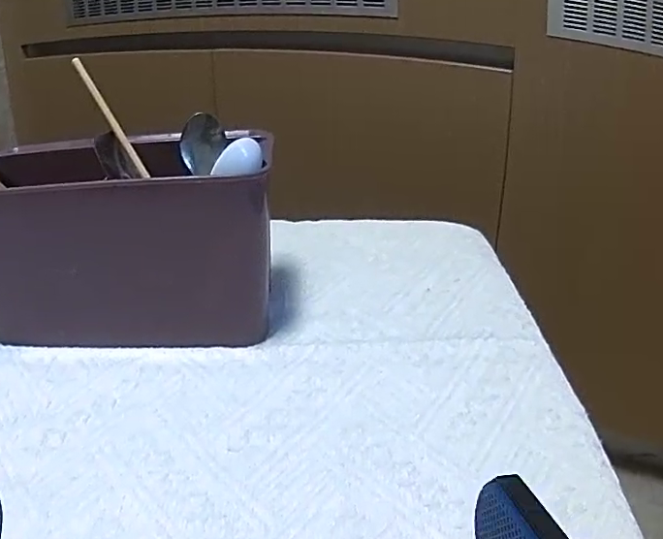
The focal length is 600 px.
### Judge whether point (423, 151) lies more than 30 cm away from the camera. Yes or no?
Yes.

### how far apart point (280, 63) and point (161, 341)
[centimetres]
59.0 cm.

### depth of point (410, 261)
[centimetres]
43.5 cm.

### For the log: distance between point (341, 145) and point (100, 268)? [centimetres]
57.5 cm.

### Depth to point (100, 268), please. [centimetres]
30.8 cm.

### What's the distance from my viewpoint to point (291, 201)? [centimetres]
90.9 cm.

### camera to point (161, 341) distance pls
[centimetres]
33.3 cm.

